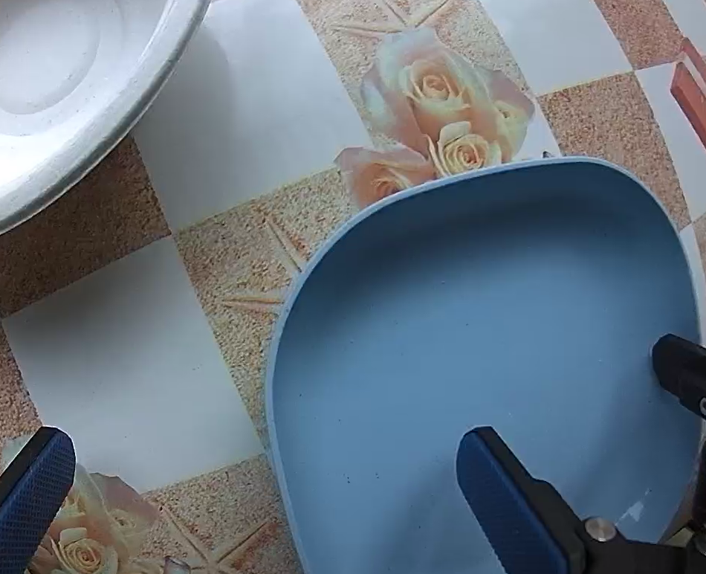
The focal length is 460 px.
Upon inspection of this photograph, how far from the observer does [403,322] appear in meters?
0.15

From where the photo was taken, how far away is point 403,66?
0.560 feet

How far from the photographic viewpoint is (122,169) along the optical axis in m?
0.15

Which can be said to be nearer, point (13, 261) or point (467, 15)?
point (13, 261)

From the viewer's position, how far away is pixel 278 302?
0.520ft

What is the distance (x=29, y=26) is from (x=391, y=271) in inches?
6.87

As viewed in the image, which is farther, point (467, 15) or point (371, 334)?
point (467, 15)

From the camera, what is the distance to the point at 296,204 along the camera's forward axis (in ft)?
0.53

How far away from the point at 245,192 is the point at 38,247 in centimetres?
8.4

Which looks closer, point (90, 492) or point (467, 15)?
point (90, 492)

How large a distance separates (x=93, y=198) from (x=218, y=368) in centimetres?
8.0

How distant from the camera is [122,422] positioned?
148 millimetres

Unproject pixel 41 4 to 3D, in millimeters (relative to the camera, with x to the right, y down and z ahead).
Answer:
(-121, -121, 130)

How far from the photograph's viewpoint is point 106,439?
14.6 cm

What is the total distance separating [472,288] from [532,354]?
0.03 meters

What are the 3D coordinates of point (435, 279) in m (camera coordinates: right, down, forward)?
(0.027, -0.002, 0.150)

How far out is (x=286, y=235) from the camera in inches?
6.31

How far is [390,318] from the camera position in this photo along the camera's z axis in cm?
14.7

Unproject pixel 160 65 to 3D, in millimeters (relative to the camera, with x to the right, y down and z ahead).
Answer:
(-40, -49, 86)

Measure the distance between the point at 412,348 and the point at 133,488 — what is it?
116 mm

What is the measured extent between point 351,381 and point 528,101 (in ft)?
0.46
